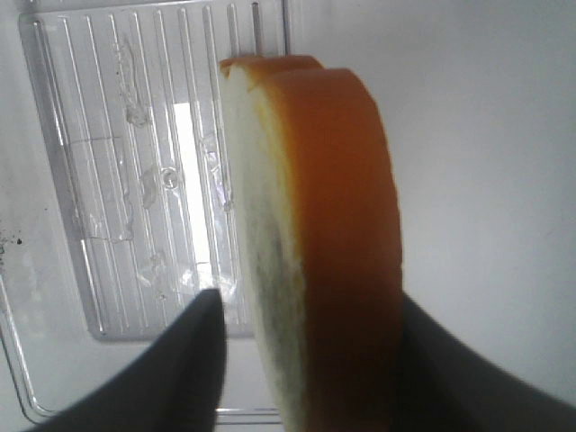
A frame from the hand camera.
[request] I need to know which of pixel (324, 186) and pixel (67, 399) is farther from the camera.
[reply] Pixel (67, 399).
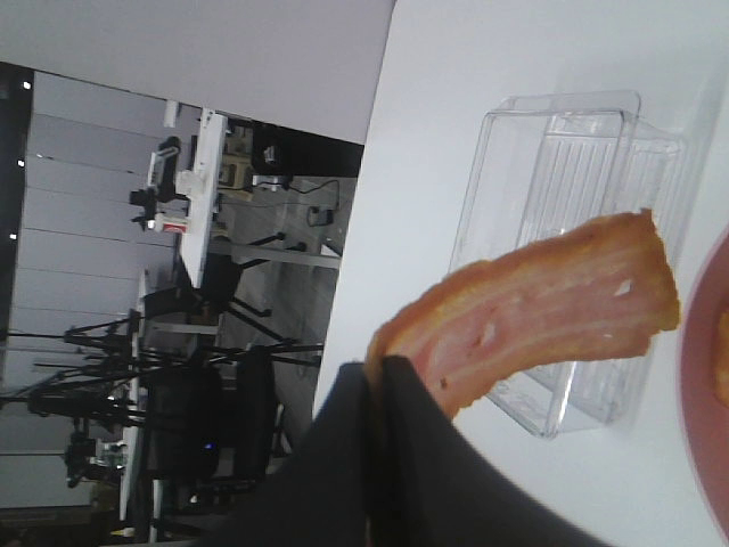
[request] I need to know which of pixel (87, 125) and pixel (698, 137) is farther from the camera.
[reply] Pixel (87, 125).
